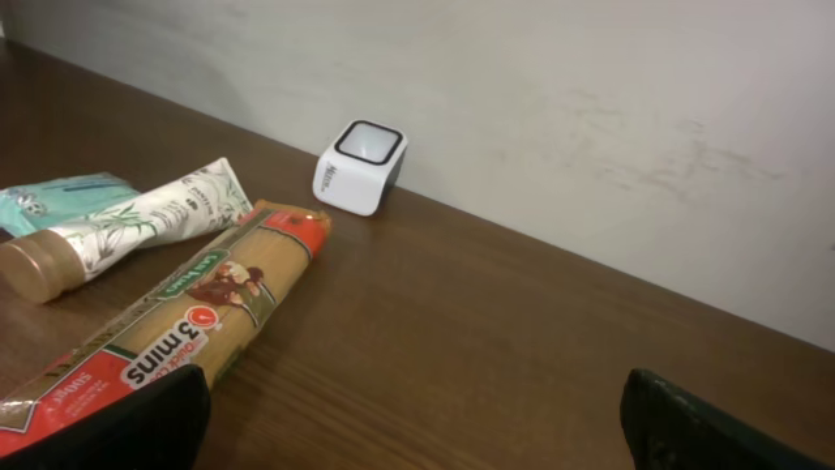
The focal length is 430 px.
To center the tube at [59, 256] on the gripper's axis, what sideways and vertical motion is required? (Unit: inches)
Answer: Left: 9.9 in and down: 2.6 in
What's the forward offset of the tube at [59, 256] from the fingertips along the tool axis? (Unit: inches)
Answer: 7.4 in
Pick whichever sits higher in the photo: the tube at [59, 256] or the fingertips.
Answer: The tube at [59, 256]
